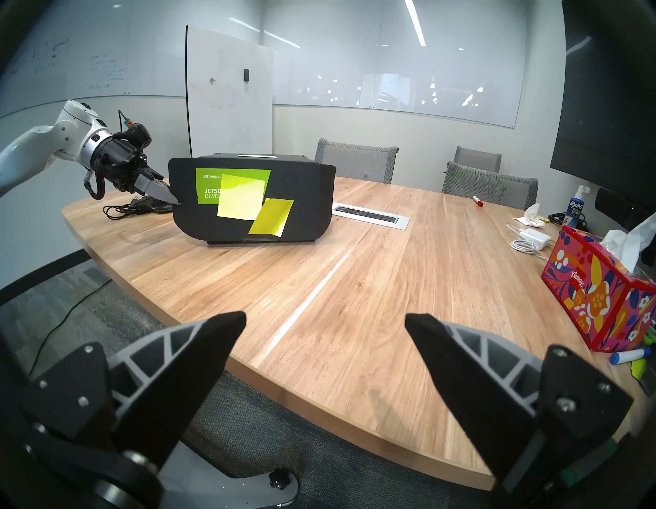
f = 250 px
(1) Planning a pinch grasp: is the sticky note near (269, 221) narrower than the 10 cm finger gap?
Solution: Yes.
